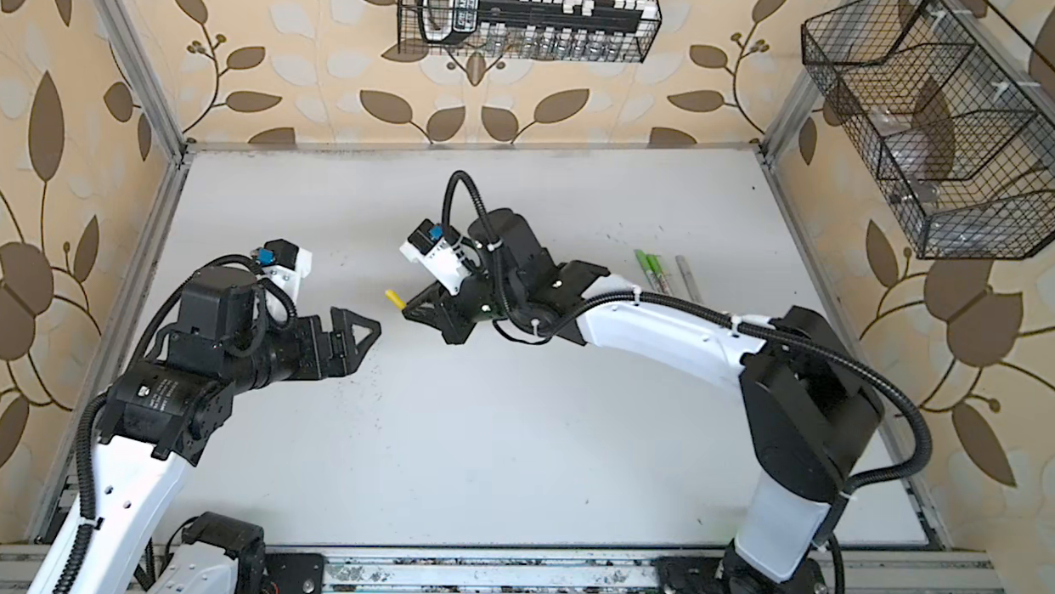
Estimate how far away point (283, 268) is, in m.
0.654
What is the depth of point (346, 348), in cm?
63.3
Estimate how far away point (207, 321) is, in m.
0.536
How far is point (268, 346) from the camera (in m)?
0.612
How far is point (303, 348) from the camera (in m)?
0.637
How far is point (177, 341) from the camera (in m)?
0.545
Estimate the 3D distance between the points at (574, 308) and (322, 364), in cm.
25.9
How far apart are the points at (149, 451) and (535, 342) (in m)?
0.426
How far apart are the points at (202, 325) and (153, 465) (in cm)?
11.7
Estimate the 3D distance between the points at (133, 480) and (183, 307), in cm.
14.0
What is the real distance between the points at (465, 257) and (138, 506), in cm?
42.7
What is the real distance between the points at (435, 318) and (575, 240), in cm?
38.6
